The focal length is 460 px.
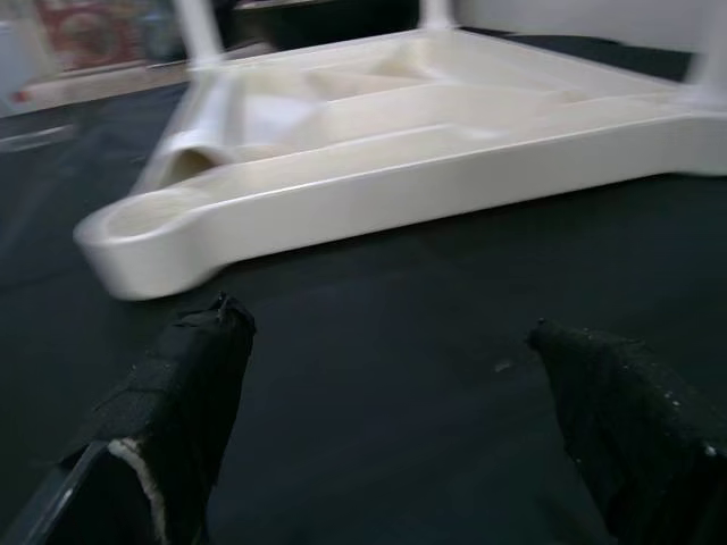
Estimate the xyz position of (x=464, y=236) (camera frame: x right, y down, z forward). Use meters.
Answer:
(0.048, -0.018, 0.227)

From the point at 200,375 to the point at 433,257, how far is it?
15.4 cm

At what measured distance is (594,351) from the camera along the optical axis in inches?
3.15

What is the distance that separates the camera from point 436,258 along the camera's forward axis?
0.214m

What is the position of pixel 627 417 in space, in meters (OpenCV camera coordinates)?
(0.041, 0.022, 0.071)

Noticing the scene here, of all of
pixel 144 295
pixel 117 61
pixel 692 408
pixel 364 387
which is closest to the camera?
pixel 692 408

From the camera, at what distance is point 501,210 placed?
0.244 m

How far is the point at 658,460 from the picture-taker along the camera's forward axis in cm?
6.5

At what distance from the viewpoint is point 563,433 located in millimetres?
91

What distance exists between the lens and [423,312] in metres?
0.184

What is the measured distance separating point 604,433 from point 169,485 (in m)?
0.070

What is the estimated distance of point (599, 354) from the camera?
79 mm

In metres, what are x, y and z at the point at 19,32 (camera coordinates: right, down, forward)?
(-0.663, -0.461, 0.887)

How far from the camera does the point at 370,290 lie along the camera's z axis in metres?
0.200

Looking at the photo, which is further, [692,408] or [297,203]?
[297,203]

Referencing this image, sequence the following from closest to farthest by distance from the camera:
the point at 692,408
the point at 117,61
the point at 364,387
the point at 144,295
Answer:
the point at 692,408, the point at 364,387, the point at 144,295, the point at 117,61

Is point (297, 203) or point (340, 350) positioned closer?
point (340, 350)

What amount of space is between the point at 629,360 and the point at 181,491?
0.236ft

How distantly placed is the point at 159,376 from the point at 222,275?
16.0 cm

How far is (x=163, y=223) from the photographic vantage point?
217 millimetres

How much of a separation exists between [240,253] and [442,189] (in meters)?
0.102

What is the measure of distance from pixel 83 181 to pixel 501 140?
0.320m
